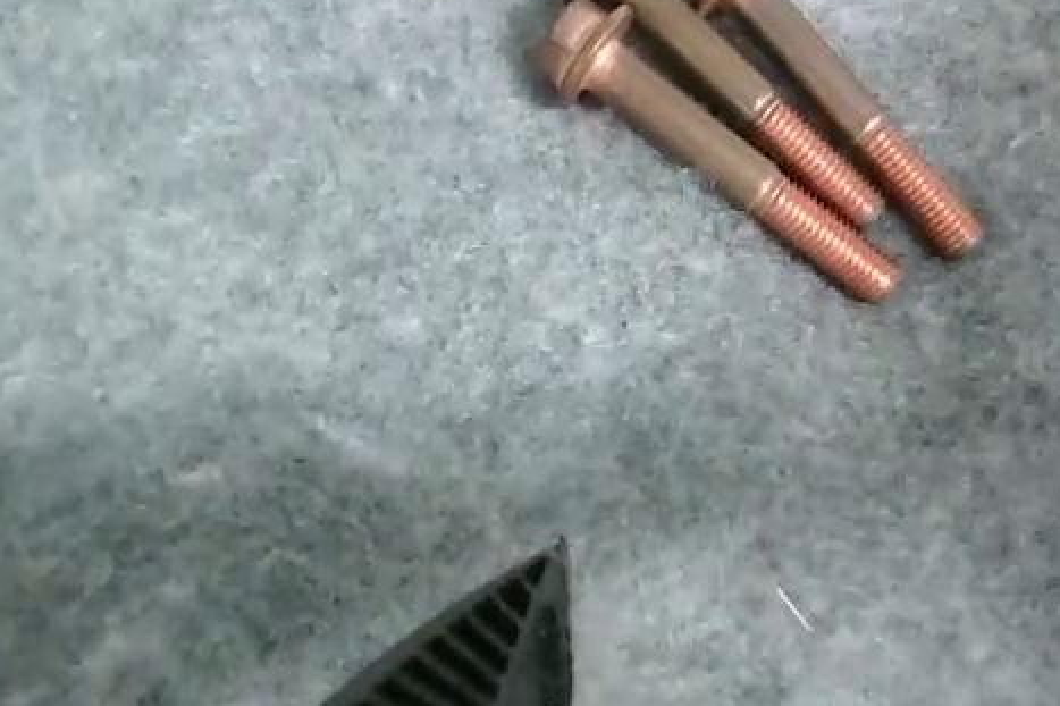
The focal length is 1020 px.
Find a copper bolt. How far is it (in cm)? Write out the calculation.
Location: (586, 55)
Opposite edges: (559, 18), (831, 278)
Size in the image = sqrt((831 - 559)^2 + (278 - 18)^2) = 376 px
Real size ≈ 6.7 cm
Depth = focal length * real size / size in the image = 1020 * 6.7 / 376 = 18.2 cm
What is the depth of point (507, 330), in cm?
17.6
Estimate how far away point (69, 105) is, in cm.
17.0
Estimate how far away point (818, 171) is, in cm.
18.7
